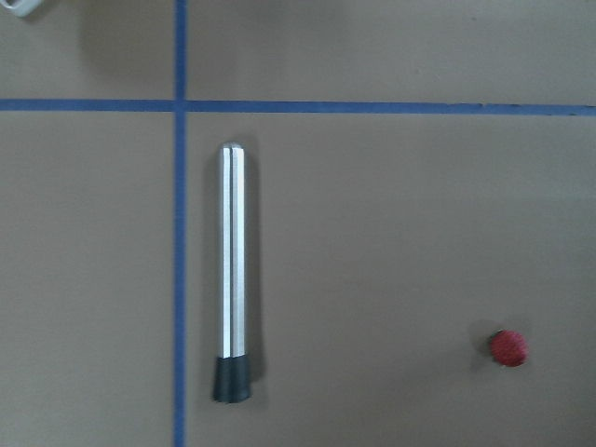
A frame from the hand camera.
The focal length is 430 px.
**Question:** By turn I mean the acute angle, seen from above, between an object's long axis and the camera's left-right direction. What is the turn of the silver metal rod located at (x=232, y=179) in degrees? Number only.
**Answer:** 90

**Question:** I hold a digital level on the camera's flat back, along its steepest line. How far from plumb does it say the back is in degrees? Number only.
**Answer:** 84

